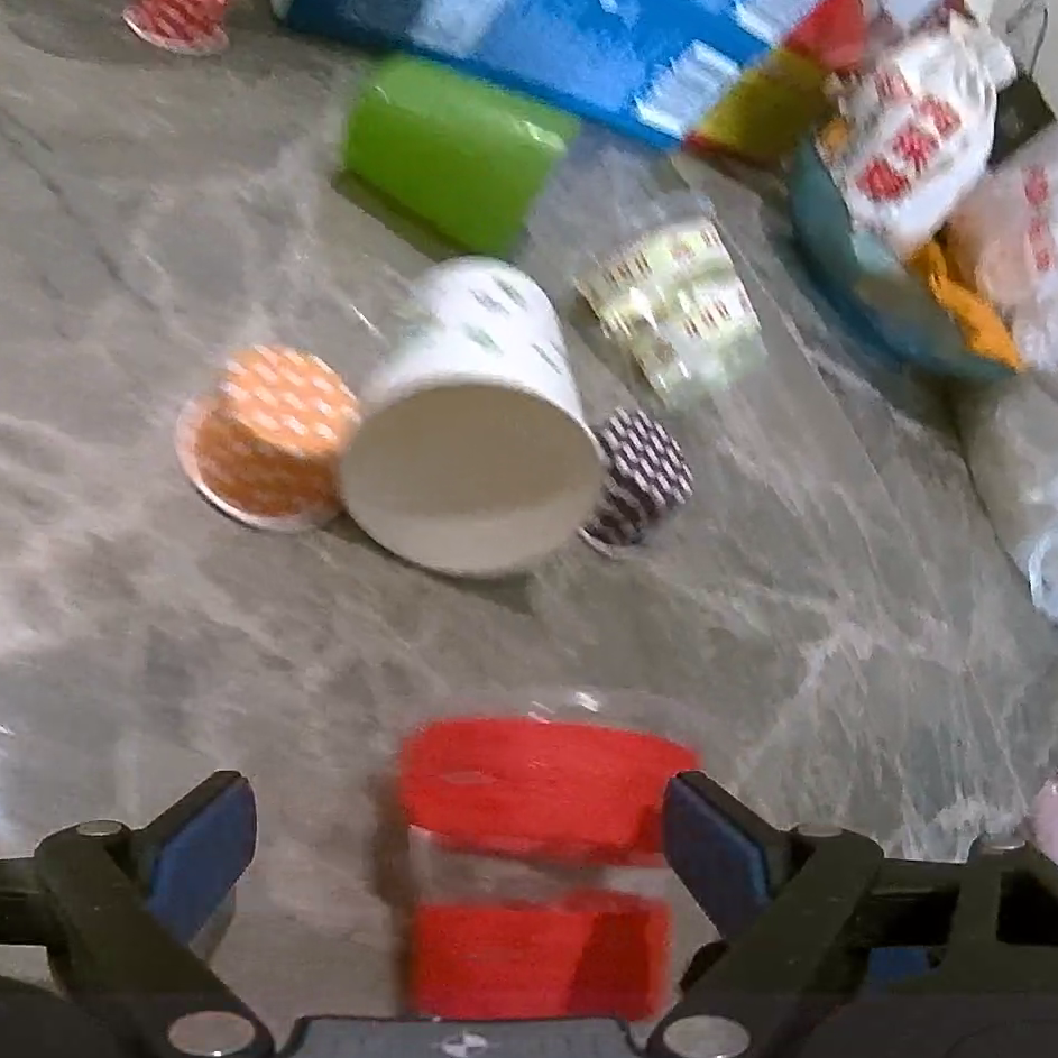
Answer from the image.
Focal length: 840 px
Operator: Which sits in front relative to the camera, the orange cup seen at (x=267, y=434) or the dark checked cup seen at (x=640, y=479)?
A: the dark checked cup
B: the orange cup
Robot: B
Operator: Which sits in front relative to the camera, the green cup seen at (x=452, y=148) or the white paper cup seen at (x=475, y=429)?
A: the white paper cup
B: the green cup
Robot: A
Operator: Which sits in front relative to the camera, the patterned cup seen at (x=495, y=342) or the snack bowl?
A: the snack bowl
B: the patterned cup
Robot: B
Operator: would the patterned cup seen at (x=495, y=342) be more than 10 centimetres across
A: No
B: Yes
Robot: A
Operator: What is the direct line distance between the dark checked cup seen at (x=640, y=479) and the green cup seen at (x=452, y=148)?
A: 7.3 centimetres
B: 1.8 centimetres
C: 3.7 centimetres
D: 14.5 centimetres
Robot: D
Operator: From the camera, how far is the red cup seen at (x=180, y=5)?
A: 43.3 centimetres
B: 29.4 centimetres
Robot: B
